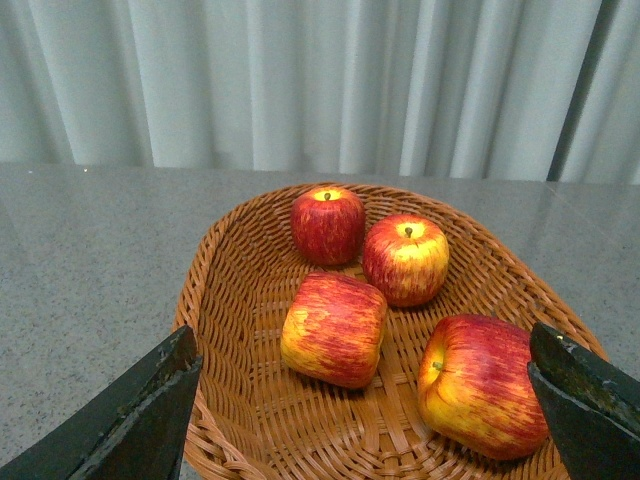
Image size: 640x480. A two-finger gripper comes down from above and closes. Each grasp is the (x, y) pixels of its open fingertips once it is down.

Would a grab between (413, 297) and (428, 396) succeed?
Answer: No

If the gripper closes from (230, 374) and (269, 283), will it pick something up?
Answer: No

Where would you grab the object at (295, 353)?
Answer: [[282, 307], [397, 363]]

